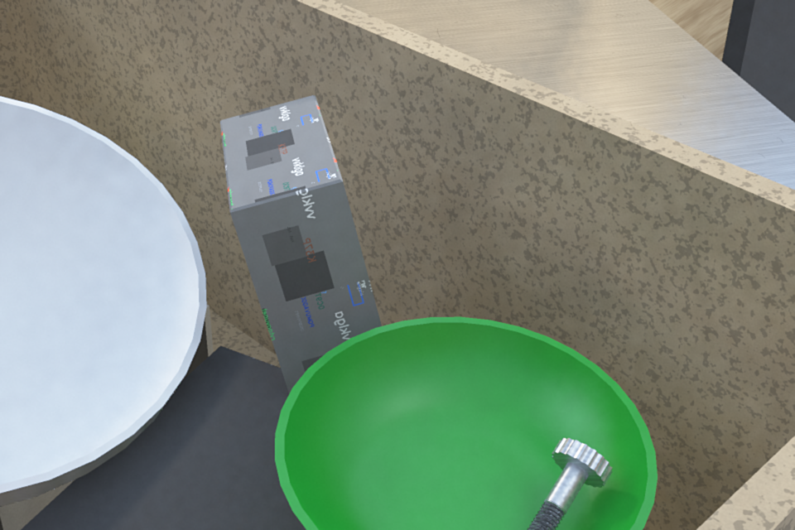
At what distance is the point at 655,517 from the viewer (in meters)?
0.49

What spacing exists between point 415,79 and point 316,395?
15.4cm

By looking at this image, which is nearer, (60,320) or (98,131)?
(60,320)

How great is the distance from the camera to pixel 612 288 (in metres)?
0.45

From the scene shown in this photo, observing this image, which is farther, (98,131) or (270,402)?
(98,131)

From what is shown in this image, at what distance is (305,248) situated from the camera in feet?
1.35

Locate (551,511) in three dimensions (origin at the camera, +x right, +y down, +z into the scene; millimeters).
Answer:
(48, 77, 366)

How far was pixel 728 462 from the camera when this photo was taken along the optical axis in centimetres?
44.5

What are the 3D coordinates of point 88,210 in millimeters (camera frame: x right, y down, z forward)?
(-137, -24, 518)

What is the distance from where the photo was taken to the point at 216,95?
596mm

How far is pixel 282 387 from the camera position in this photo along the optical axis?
444mm

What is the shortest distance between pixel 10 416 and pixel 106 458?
7.3cm

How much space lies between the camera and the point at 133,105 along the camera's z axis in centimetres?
66.0

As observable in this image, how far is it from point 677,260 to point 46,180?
276mm

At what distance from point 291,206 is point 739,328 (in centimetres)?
16.4

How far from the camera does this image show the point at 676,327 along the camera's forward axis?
437 millimetres

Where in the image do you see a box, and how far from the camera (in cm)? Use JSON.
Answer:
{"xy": [296, 232], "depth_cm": 40.7}

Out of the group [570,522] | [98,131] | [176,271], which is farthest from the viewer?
[98,131]
